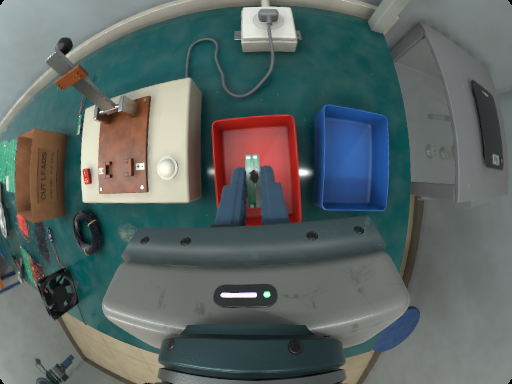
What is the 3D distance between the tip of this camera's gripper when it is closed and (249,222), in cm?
11.1

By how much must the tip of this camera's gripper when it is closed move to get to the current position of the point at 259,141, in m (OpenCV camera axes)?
(0.007, -0.062, 0.112)

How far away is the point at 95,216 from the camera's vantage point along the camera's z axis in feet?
0.977

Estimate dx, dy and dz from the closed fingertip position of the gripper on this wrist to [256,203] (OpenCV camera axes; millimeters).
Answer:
(3, 23, -4)

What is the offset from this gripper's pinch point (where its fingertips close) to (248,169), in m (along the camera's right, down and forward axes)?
(-0.004, -0.006, -0.006)

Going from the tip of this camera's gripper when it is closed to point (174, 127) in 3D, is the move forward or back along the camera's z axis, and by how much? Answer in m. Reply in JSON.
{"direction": "forward", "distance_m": 0.057}

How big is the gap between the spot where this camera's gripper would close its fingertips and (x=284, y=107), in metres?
0.166

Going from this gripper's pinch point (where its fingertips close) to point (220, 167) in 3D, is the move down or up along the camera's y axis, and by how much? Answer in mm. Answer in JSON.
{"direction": "up", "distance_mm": 21}

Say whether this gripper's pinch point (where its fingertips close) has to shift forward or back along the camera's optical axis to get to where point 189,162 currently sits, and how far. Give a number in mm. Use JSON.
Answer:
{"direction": "forward", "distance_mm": 66}

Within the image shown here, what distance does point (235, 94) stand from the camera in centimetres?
26.8

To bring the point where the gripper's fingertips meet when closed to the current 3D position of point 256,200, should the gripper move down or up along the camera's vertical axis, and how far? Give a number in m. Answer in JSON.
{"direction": "down", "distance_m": 0.020}

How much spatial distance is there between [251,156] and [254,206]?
42mm

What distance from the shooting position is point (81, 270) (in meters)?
0.313

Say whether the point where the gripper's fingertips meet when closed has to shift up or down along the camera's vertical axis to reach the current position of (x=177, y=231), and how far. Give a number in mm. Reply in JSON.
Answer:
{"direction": "down", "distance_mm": 30}

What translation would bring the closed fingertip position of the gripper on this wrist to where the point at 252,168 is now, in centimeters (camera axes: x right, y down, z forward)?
(-0.1, -0.6, -0.6)

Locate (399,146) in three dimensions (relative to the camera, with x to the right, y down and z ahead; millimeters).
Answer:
(258, -82, 269)

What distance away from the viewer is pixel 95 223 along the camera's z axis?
11.23 inches

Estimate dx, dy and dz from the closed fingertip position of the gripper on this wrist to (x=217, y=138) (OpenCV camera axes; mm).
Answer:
(-50, -60, 88)
